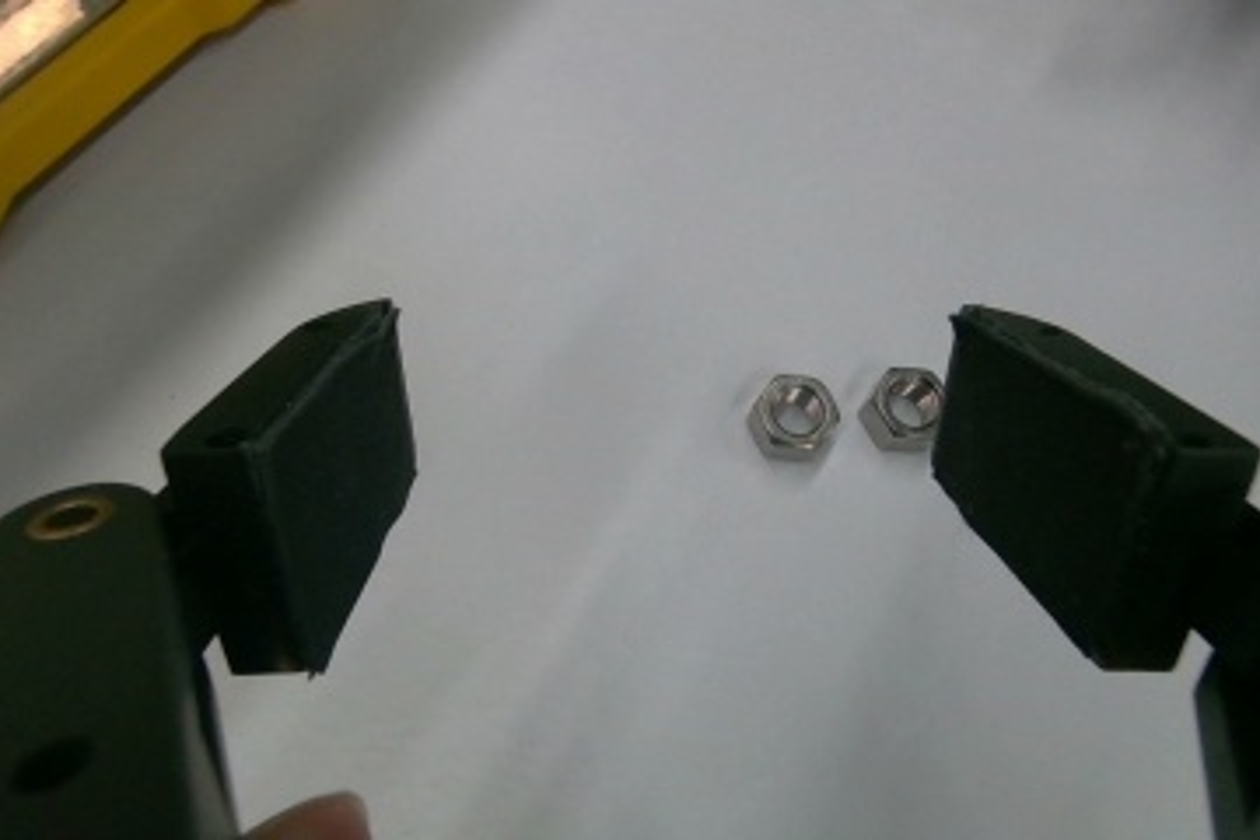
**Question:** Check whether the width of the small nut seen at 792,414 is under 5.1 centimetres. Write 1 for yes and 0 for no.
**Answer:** 1

